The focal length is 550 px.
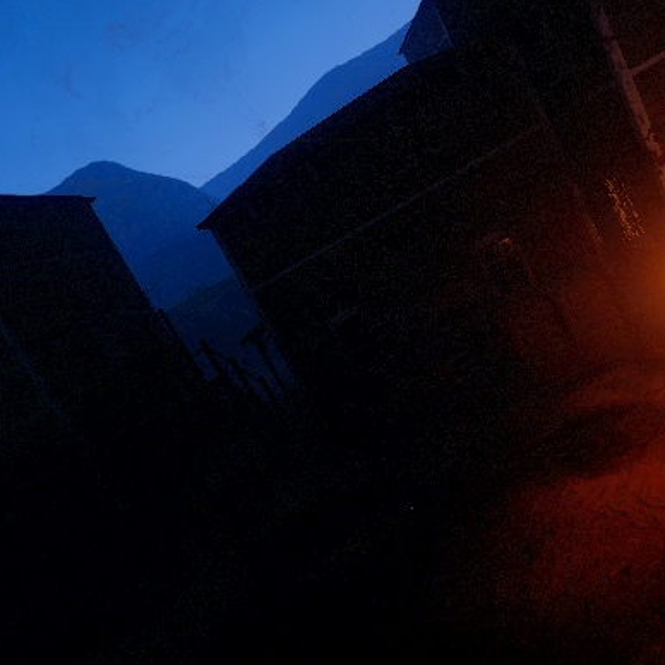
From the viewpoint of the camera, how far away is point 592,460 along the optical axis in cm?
919

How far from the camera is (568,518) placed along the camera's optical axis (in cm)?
809

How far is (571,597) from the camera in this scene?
21.8 ft

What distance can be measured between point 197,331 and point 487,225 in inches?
1135

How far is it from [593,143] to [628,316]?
4.06 metres

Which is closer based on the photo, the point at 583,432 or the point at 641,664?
the point at 641,664

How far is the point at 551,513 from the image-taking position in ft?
27.4

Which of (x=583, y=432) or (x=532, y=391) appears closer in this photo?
(x=583, y=432)

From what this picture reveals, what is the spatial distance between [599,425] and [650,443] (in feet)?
3.96

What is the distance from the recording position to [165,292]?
228 feet

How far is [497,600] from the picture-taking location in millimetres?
7108

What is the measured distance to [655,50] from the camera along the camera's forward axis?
404 inches

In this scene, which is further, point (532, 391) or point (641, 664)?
point (532, 391)

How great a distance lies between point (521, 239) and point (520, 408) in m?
4.23

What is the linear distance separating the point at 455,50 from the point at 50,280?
12754 mm

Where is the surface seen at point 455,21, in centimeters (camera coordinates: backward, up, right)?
(-1970, 998, 384)

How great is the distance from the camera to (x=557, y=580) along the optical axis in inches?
276

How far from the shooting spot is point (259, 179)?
1456 cm

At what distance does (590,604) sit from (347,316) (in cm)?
935

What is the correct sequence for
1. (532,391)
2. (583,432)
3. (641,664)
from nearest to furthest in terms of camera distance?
(641,664) < (583,432) < (532,391)

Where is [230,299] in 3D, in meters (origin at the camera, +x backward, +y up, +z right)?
(-43.22, 2.36, -8.26)

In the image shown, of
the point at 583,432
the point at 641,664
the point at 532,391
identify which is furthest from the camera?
the point at 532,391

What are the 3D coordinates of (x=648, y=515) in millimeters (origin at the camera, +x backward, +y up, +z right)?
(-7430, -2449, 4087)
